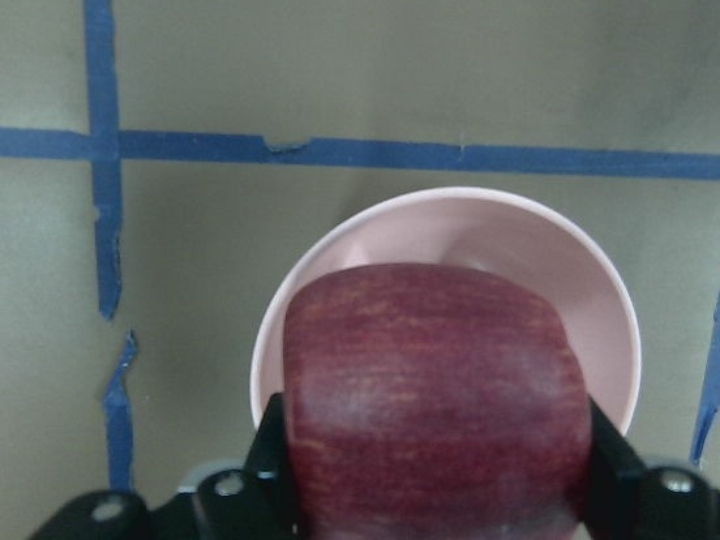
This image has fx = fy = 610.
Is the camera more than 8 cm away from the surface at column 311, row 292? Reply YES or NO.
YES
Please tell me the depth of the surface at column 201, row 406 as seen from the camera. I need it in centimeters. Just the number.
24.0
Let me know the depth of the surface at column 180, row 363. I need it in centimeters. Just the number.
23.5
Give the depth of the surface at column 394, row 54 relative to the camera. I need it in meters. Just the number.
0.215
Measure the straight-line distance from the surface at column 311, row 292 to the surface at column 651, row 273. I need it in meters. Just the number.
0.159
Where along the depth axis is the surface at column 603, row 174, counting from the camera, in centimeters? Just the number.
22.9
